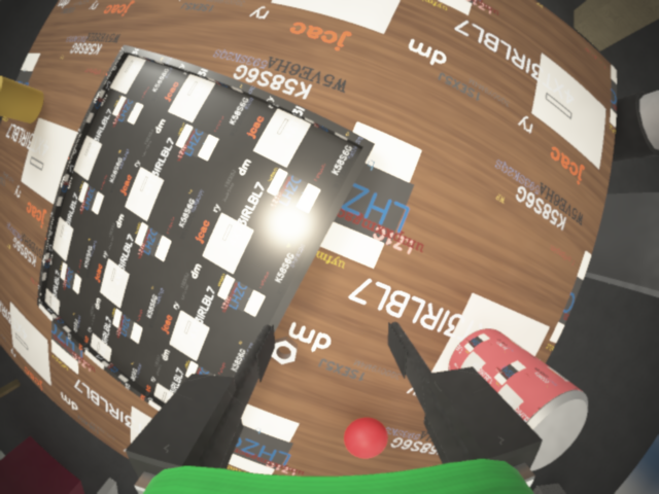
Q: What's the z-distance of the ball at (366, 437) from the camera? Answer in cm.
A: It's roughly 20.6 centimeters from the lens.
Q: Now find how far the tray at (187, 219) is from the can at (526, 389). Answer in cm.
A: Straight line: 27.6 centimeters.
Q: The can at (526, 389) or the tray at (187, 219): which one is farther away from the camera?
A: The tray, it's more distant.
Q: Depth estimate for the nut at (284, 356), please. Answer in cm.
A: Roughly 23.0 centimeters from the viewpoint.
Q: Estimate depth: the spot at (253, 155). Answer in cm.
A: Depth: 21.5 centimeters.
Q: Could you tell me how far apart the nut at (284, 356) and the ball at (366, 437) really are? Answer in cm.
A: About 9.9 centimeters, straight-line.
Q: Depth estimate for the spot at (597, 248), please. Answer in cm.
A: Around 85.7 centimeters.
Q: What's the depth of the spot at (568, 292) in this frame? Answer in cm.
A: About 22.7 centimeters.
